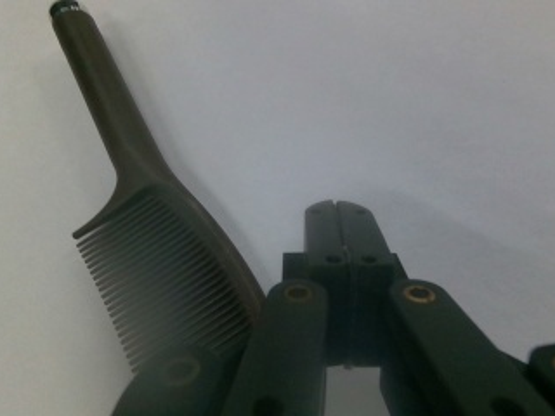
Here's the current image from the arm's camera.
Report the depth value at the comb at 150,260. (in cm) 12.3cm
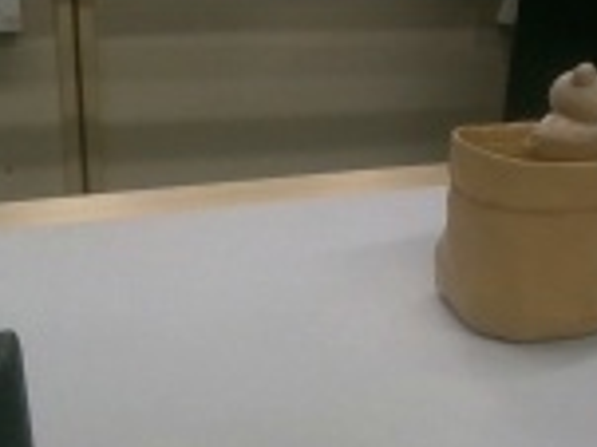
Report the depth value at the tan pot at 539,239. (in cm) 32.9cm
